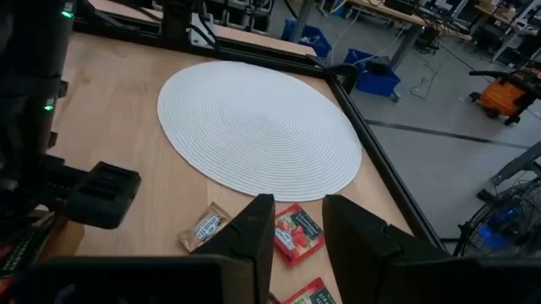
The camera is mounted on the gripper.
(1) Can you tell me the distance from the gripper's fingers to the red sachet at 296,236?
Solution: about 240mm
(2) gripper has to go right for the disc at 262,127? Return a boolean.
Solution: false
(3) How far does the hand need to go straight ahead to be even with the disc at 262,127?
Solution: about 361mm
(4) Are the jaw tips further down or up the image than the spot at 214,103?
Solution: down
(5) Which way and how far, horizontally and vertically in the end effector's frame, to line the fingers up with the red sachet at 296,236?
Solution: right 18mm / down 156mm
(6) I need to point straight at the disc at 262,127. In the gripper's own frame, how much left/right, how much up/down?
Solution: left 28mm / down 68mm
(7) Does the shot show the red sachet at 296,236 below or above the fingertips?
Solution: below
